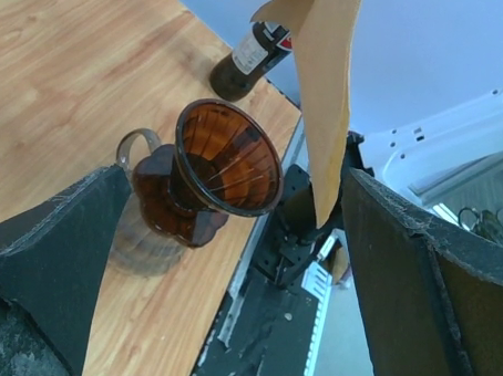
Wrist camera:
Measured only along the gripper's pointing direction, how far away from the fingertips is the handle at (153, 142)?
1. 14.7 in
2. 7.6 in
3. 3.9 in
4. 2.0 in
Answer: 2
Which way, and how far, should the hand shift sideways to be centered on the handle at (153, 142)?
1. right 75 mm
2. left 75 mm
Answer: 2
